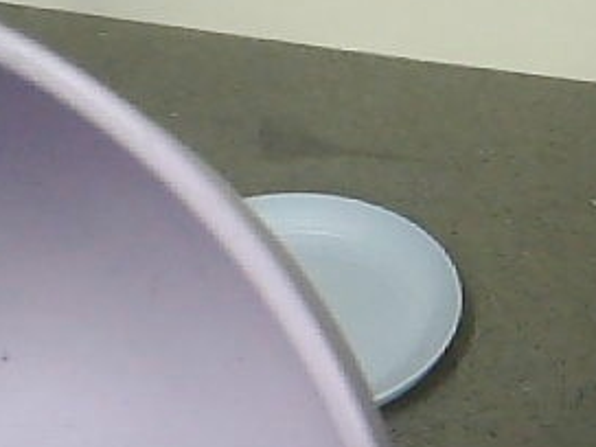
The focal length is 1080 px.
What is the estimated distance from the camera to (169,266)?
14.7 centimetres

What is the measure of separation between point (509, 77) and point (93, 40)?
40.3 centimetres

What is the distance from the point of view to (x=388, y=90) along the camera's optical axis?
3.265ft

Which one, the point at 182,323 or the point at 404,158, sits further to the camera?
the point at 404,158

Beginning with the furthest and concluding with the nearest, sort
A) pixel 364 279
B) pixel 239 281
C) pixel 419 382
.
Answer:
pixel 364 279, pixel 419 382, pixel 239 281

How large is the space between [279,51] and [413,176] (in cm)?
25.3

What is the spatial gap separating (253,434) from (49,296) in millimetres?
37

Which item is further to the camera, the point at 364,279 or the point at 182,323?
the point at 364,279

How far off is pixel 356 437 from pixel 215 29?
1021 mm

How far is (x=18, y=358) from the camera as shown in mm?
165

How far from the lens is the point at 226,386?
148 millimetres

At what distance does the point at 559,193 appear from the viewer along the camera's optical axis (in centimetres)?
84.7

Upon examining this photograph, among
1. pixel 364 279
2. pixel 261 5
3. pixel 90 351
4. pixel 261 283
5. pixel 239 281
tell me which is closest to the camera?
pixel 261 283

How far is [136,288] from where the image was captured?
15.3 cm

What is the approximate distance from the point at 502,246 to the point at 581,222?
0.232ft

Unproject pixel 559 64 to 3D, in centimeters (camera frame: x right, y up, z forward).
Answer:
(24.1, 14.7, 99.8)

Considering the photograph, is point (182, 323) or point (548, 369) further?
point (548, 369)

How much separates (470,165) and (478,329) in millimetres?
206

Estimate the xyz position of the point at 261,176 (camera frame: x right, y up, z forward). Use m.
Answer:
(-0.028, 0.037, 0.886)

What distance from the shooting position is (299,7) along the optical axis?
1057 millimetres

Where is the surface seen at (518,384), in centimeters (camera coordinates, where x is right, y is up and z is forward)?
(14.0, -10.2, 67.7)

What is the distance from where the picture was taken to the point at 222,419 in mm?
150

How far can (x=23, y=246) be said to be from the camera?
157mm
